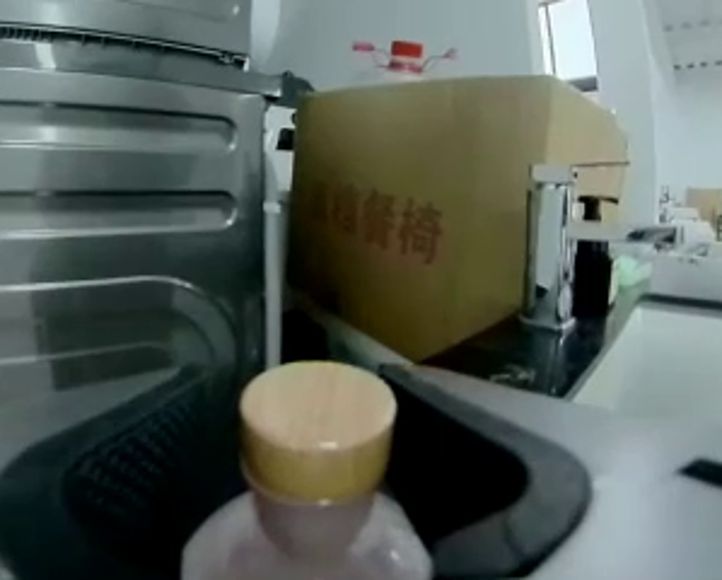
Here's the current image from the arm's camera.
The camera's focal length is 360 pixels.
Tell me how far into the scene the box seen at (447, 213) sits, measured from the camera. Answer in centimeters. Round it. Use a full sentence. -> From the lens, the box seen at (447, 213) is about 50 cm away.
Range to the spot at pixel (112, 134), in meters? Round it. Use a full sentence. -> Measured from the camera, the spot at pixel (112, 134) is 0.30 m away.
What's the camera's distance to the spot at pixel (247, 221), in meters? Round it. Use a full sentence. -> The depth of the spot at pixel (247, 221) is 0.44 m.
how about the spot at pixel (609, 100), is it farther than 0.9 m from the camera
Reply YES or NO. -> YES
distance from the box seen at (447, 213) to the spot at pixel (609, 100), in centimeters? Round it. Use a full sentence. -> The direct distance between the box seen at (447, 213) and the spot at pixel (609, 100) works out to 147 cm.
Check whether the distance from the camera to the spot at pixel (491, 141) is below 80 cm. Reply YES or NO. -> YES
